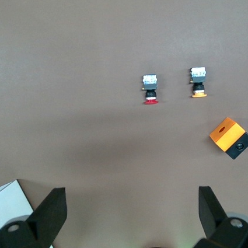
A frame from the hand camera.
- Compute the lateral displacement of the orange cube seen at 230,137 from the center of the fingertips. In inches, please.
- 8.6 in right
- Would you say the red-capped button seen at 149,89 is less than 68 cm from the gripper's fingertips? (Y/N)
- Y
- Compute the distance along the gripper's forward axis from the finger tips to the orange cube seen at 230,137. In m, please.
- about 0.379 m
